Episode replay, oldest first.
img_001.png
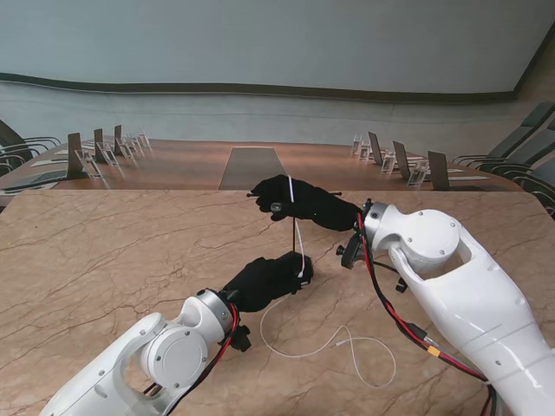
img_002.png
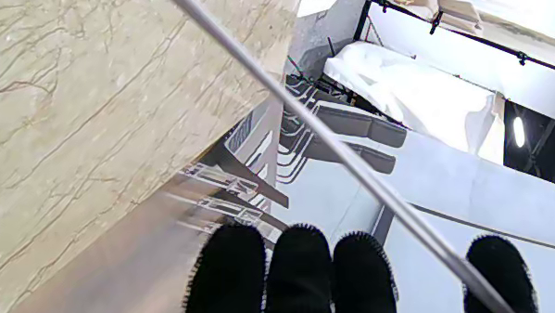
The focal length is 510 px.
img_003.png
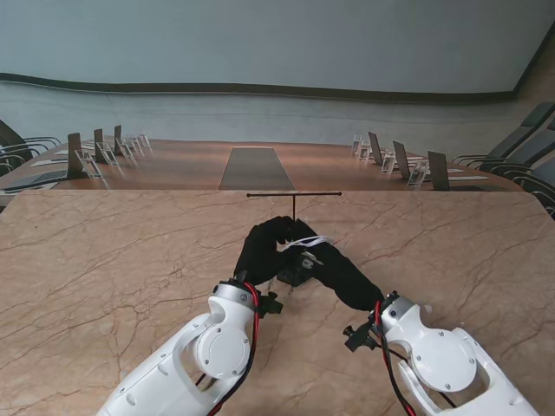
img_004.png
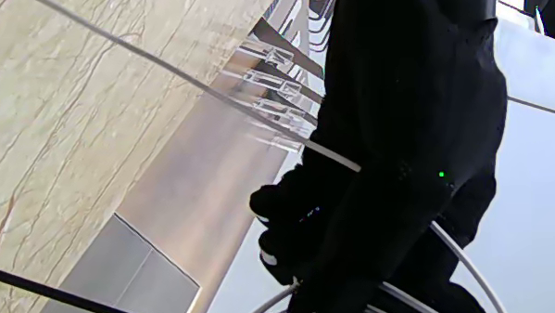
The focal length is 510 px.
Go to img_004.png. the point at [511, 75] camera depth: 112.7 cm
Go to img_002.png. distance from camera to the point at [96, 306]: 61.0 cm
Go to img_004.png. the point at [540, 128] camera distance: 100.7 cm
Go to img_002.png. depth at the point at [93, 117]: 50.4 cm
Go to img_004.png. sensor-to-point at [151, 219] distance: 67.3 cm
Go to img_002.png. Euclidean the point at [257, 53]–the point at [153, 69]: 31.0 cm
